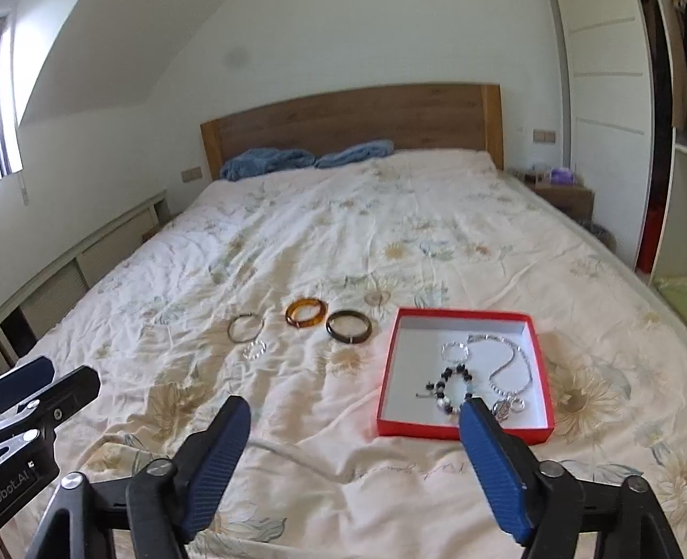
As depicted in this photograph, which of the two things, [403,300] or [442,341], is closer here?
[442,341]

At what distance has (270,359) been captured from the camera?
19.74 inches

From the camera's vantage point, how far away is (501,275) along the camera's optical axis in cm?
59.0

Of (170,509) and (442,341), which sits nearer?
(170,509)

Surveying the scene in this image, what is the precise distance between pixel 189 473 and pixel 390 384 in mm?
372

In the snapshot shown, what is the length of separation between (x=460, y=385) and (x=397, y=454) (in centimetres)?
13.2

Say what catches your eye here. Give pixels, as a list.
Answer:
- red box (392, 372)
- clear beaded bracelet (255, 349)
- small silver ring bracelet (456, 349)
- dark bangle (348, 325)
- dark beaded bracelet (449, 385)
- amber bangle (305, 313)

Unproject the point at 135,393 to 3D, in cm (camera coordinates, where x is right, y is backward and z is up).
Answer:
(-33.2, -42.5, -17.0)

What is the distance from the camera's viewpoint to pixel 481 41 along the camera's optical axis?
1.484 m

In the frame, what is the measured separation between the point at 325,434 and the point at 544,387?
275 millimetres

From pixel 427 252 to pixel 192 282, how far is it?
572mm

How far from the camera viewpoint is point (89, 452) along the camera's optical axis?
325 millimetres

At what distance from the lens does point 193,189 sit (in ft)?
7.022

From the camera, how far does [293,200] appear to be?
131.0 cm

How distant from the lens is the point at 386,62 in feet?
5.382

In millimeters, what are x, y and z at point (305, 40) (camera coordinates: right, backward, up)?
(-238, -1614, 1461)

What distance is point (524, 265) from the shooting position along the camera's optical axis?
23.99 inches

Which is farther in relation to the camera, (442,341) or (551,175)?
(551,175)
